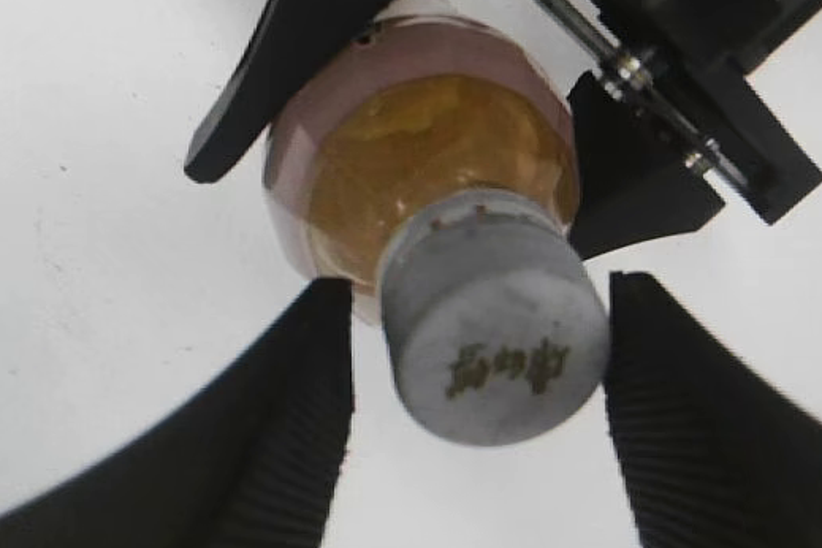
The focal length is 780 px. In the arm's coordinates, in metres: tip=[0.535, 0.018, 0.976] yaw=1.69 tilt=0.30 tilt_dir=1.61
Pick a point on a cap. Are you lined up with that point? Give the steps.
Cap: at (485, 339)
Spot straight below the gripper: (486, 338)
Offset right in the picture ≈ -0.005 m
Offset up in the picture ≈ 0.014 m
Picture right, in the arm's axes = (cos(yaw), sin(yaw)) = (cos(1.69), sin(1.69)) = (-0.119, 0.993)
Picture up, in the arm's axes = (-sin(yaw), cos(yaw)) = (-0.993, -0.119)
Move = offset right × picture right + offset up × picture up = -0.005 × (-0.119, 0.993) + 0.014 × (-0.993, -0.119) = (-0.013, -0.007) m
New position = tip + move = (0.535, 0.018) + (-0.013, -0.007) = (0.522, 0.011) m
Distance to move = √((-0.013)² + (-0.007)²) = 0.015 m
Lined up (within 0.02 m)? 0.015 < 0.02, so yes
